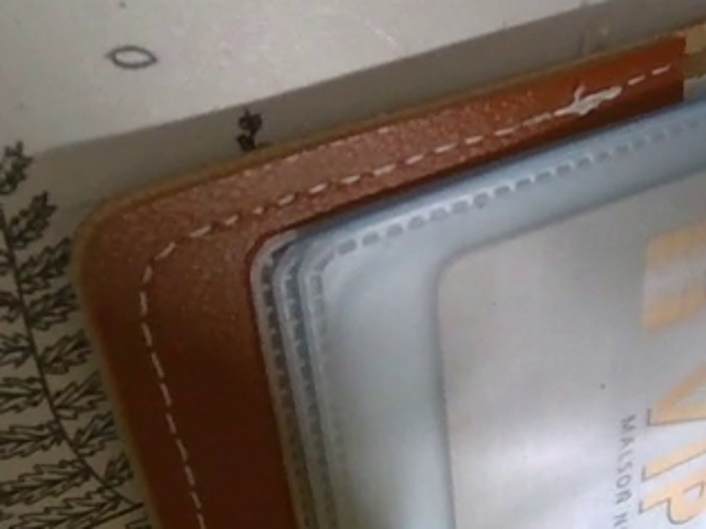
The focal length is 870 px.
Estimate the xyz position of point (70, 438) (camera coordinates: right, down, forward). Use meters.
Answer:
(-0.023, 0.014, 0.072)

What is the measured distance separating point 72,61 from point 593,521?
76 mm

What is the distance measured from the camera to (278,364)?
7.3cm

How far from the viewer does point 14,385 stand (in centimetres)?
6.7

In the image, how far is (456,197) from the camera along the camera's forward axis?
7.3cm

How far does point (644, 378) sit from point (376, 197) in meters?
0.04

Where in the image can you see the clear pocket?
[367, 367]

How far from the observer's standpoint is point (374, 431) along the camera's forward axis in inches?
3.14

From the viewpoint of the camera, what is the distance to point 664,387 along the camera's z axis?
9.5 cm

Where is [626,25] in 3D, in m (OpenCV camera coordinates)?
(0.026, -0.023, 0.083)

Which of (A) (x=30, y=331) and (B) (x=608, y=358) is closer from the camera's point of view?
(A) (x=30, y=331)

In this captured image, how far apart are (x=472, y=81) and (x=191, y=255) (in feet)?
0.10

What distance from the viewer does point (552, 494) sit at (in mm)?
95

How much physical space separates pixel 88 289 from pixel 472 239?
32mm

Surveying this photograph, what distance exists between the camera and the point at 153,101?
0.06 metres

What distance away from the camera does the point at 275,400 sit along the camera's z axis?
75 mm

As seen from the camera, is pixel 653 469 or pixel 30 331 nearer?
pixel 30 331
